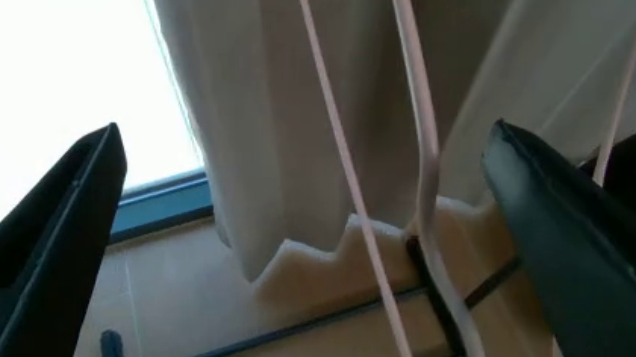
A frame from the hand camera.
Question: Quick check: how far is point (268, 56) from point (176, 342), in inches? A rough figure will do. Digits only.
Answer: 31

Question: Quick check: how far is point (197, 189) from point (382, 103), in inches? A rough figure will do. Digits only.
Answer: 24

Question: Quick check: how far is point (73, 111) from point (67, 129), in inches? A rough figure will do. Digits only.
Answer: 2

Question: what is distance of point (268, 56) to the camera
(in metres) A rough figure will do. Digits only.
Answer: 0.62

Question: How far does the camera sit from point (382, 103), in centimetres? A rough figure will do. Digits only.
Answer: 85

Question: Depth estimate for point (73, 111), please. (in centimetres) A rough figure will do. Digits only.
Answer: 93

